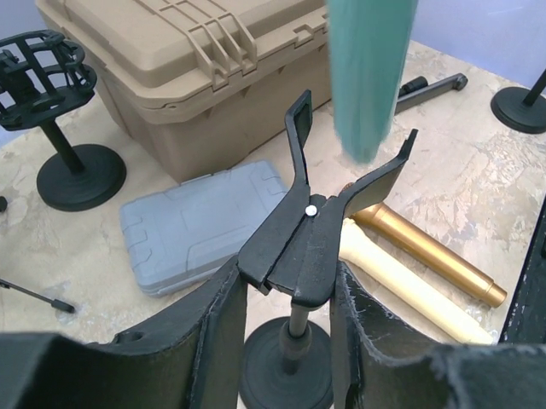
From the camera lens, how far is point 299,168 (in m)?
0.15

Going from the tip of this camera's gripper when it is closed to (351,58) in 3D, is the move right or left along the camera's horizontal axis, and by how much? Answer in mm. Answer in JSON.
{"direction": "right", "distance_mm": 26}

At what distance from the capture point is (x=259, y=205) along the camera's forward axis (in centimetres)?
44.6

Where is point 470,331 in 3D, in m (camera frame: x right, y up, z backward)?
(0.215, -0.138, -0.377)

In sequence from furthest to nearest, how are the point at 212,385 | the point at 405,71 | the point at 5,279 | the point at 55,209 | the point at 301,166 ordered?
the point at 405,71
the point at 55,209
the point at 5,279
the point at 301,166
the point at 212,385

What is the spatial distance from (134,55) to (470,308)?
452mm

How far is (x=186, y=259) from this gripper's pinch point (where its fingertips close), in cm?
28.1

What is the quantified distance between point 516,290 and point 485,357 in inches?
19.83

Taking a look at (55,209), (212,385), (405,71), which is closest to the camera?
(212,385)

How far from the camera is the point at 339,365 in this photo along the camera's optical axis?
0.09 m

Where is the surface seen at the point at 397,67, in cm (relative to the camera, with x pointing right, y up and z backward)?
(5.4, 6.0, -15.6)

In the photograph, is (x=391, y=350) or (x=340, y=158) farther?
(x=340, y=158)

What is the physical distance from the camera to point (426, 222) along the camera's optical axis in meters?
0.49

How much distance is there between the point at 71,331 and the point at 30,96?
243 millimetres

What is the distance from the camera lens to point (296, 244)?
132mm

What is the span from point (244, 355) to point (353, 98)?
30.9cm

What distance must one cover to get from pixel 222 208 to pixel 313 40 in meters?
0.23

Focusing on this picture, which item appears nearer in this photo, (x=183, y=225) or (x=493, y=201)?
(x=183, y=225)

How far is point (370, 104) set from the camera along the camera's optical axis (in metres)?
0.17

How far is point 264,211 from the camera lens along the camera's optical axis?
441mm

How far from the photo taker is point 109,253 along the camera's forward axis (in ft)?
1.53

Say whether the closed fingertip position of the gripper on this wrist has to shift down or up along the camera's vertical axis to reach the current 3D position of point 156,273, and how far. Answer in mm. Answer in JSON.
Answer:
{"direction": "down", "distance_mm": 47}

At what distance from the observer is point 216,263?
1.381ft

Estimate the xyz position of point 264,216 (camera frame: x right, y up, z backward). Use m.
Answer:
(-0.009, -0.014, -0.438)

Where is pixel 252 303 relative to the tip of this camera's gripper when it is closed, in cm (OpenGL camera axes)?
(-3.0, -8.9, -28.0)

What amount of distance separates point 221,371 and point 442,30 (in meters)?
0.81
